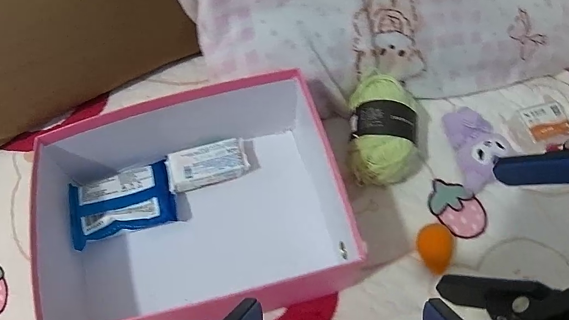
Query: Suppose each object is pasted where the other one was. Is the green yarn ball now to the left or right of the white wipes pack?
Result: left
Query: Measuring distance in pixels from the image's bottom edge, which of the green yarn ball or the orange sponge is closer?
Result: the orange sponge
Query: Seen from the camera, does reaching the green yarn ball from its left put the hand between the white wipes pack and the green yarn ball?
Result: yes
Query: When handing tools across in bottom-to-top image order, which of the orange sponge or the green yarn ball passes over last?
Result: the green yarn ball
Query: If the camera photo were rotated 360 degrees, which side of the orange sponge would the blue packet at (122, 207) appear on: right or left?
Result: left
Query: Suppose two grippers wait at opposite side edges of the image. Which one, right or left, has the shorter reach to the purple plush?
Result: right
